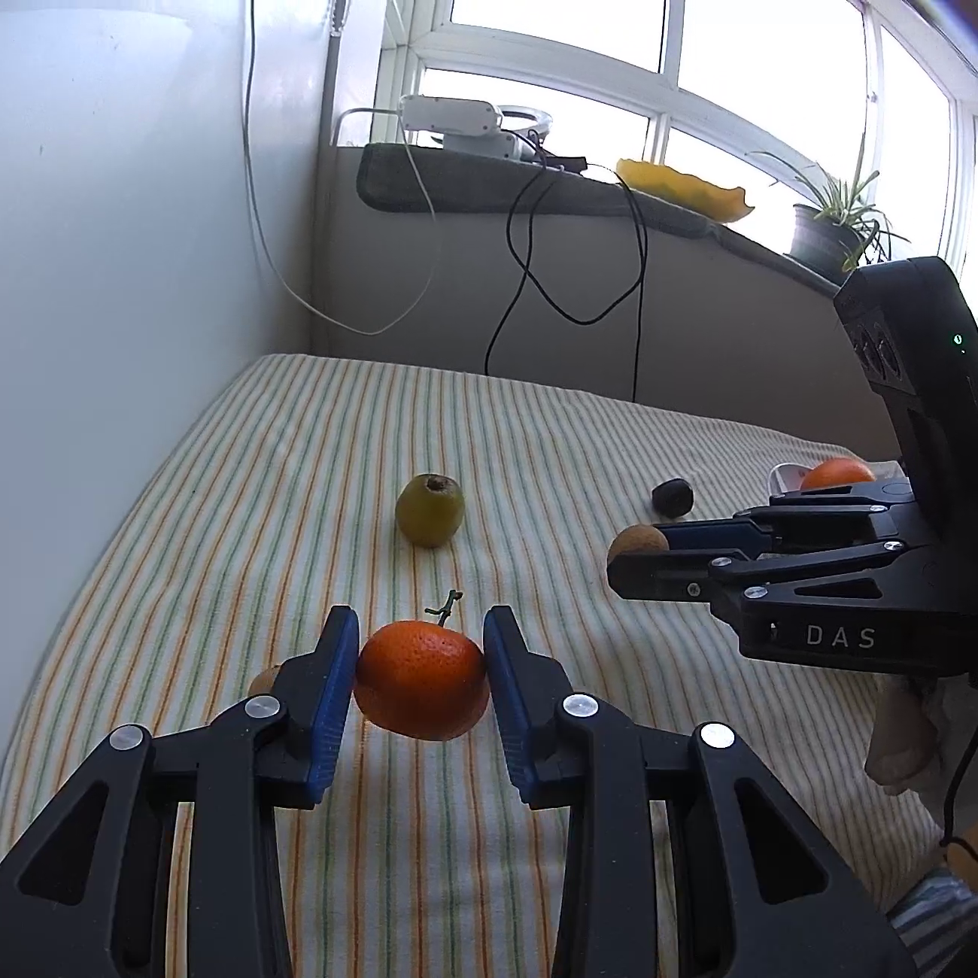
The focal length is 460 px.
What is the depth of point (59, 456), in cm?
14.8
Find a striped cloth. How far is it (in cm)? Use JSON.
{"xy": [420, 867], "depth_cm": 10.6}
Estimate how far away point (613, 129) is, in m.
0.895
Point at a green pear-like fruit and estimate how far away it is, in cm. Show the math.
Location: (432, 500)
Edges: (424, 546), (436, 474)
Size in the image = √((436 − 424)² + (546 − 474)²) = 73 px
True size ≈ 3.4 cm
Distance from the camera = focal length × true size ÷ size in the image = 460 × 3.4 ÷ 73 = 21.4 cm
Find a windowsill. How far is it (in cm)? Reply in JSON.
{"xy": [461, 185], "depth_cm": 42.2}
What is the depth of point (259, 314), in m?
0.357
